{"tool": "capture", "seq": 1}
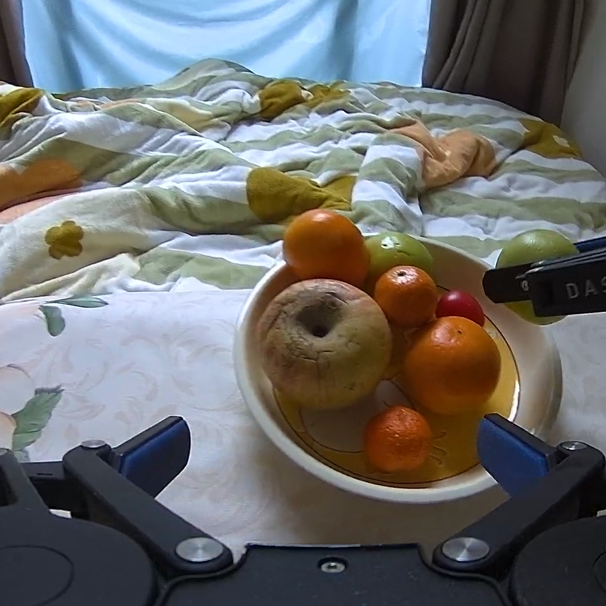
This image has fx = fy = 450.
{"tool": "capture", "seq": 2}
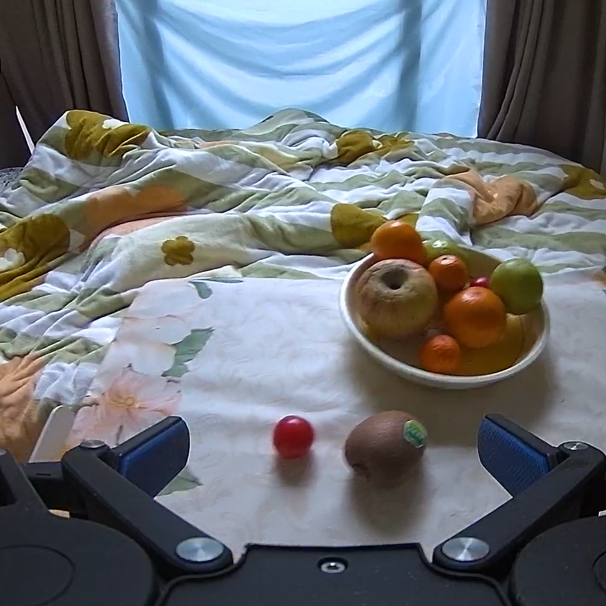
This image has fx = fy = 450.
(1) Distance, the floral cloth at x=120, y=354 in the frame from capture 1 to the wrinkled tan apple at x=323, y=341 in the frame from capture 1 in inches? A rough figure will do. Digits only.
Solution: 6
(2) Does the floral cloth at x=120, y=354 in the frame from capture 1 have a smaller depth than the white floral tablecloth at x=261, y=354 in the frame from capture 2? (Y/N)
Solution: Y
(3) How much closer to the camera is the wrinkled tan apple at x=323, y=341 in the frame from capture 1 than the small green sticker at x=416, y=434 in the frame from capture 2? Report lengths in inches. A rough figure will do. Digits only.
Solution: 3
